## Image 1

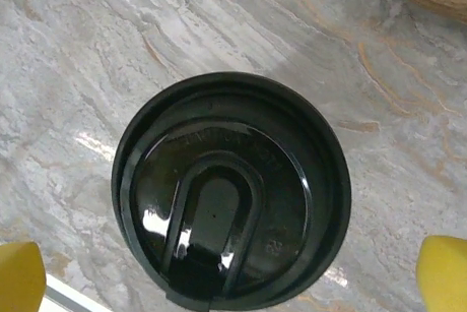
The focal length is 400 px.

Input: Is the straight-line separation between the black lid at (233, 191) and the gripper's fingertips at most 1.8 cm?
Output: no
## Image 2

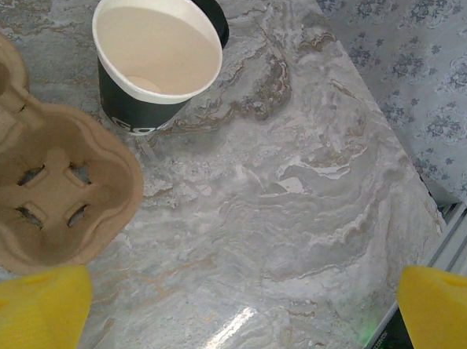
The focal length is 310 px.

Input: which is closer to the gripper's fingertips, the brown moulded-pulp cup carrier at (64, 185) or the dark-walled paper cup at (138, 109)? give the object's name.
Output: the dark-walled paper cup
